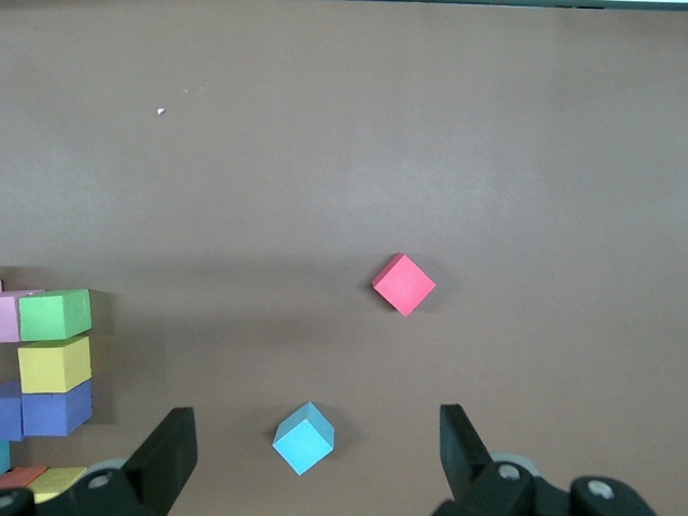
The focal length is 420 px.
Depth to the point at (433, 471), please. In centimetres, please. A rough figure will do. Maybe 63 cm.
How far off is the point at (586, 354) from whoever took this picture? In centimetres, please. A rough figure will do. Roughly 62 cm from the viewpoint.
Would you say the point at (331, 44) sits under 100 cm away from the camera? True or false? true
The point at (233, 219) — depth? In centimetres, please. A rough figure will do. I'd say 60 cm.
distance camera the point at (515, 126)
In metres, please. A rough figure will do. Its depth is about 0.59 m.
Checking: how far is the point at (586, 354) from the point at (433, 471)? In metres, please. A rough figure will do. Looks like 0.29 m.
